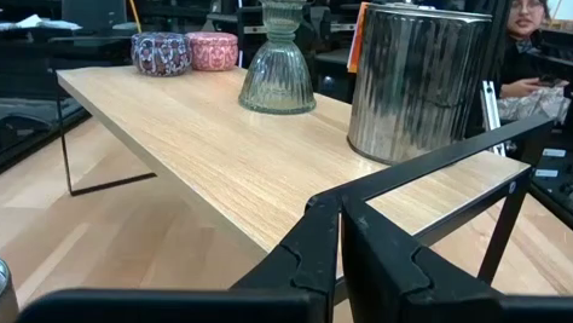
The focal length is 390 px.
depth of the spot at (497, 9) 66.6 cm
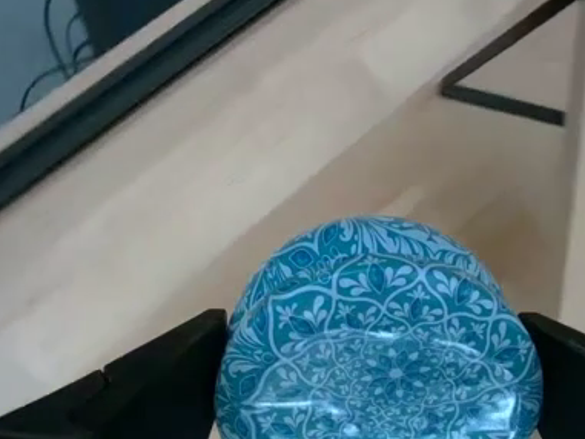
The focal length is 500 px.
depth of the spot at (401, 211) 33.5 cm
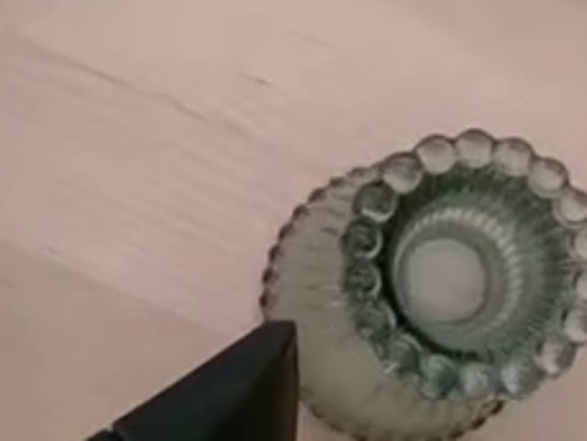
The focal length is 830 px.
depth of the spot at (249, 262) 21.0 cm
